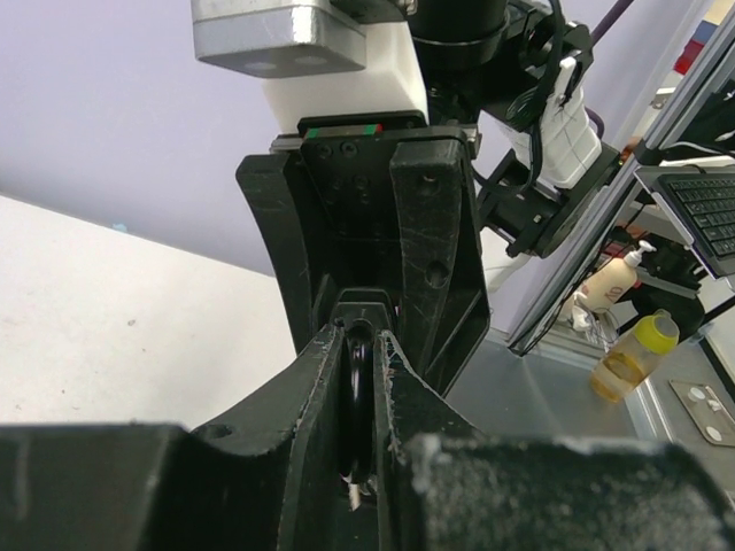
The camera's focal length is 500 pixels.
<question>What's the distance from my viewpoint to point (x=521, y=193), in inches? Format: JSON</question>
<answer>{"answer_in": 18.9}</answer>
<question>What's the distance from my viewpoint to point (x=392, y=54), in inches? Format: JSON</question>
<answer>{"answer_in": 5.9}</answer>
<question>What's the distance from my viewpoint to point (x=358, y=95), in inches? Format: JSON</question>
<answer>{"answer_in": 6.4}</answer>
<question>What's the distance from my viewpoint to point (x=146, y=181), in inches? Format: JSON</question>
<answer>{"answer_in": 33.1}</answer>
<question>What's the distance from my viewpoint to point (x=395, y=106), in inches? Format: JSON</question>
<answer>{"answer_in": 6.4}</answer>
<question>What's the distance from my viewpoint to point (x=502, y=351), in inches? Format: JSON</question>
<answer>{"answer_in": 35.0}</answer>
